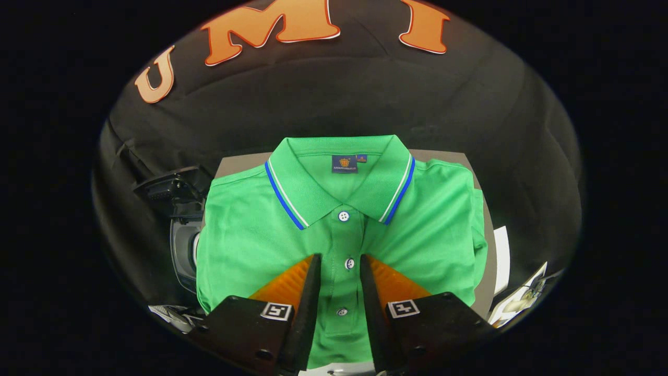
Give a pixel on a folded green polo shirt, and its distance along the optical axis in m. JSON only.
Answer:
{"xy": [245, 235], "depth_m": 0.147}

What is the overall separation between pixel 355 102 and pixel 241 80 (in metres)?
0.396

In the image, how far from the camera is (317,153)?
0.199 metres

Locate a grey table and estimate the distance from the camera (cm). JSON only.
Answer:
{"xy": [235, 163], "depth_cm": 20.5}

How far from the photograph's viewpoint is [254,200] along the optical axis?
173 mm

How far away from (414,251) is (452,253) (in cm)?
4.5

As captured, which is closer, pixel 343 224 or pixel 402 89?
pixel 343 224

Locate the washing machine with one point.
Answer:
(182, 250)

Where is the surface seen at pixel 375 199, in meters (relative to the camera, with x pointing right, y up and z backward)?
(0.035, -0.010, -0.159)

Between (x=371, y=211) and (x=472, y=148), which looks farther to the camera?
(x=472, y=148)

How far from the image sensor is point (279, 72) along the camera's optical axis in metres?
0.350

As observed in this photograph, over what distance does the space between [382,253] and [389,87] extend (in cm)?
55.2

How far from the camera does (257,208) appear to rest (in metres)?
0.168

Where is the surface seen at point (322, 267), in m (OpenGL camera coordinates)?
(-0.014, -0.076, -0.130)

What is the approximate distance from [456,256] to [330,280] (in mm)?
125

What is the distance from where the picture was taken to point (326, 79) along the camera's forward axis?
1.310 feet

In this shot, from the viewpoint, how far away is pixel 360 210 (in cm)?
15.6

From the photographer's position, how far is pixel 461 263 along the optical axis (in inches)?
4.64

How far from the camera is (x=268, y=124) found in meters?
0.540

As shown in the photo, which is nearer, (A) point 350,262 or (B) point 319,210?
(A) point 350,262
